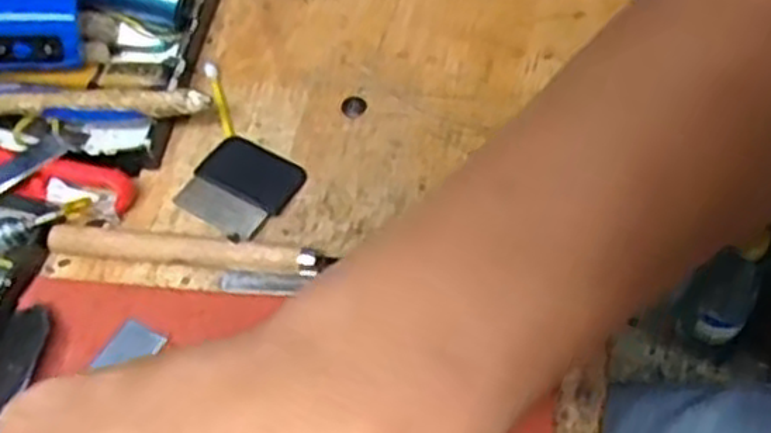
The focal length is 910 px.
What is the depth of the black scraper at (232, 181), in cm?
36.2
